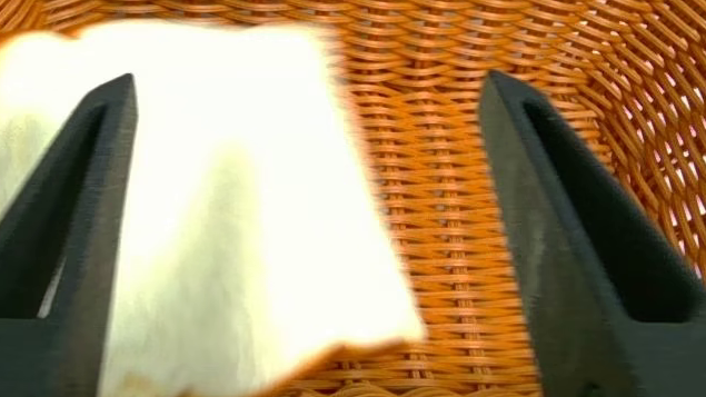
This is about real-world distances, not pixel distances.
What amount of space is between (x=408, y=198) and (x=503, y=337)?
0.192 feet

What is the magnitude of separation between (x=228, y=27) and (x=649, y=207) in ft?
0.58

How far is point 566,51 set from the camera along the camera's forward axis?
30.8 centimetres

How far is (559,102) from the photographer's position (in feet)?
1.05

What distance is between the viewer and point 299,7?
0.26 meters

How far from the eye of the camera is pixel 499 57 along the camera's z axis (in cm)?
30.2

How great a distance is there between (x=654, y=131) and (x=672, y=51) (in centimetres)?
3.2

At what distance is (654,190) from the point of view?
0.30 metres

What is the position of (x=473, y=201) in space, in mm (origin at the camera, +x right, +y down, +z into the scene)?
(44, 1, 287)

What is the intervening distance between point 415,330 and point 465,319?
0.02 meters

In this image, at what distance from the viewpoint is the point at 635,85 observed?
12.13 inches

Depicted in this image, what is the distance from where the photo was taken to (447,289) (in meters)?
0.27

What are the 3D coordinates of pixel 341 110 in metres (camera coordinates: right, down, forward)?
(-0.005, -0.035, 0.284)

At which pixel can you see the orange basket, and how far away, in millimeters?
[638, 11], 296 millimeters

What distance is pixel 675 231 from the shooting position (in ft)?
0.96
